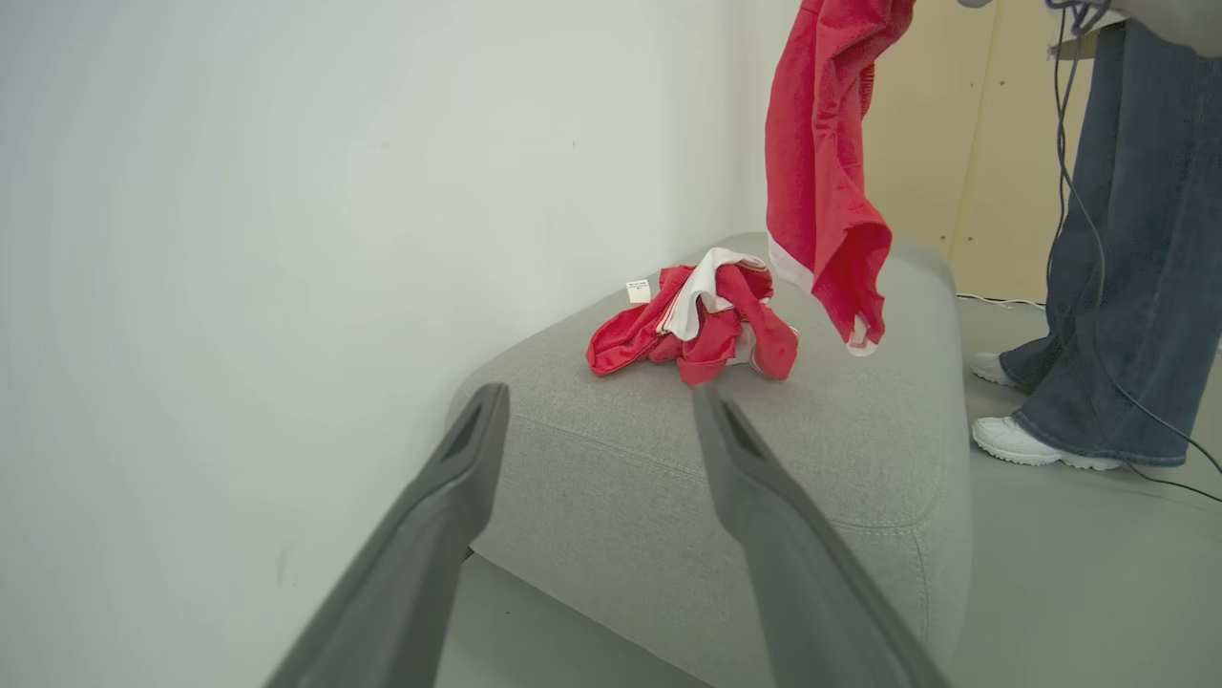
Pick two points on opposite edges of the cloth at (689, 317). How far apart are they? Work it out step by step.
Actual size ~ 17.4 cm
Edge pixels: (605, 323), (772, 312)
Apparent size = sqrt((772 - 605)**2 + (323 - 312)**2) = 167 px
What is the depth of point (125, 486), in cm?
35.6
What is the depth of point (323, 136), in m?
0.426
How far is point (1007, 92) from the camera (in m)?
1.324
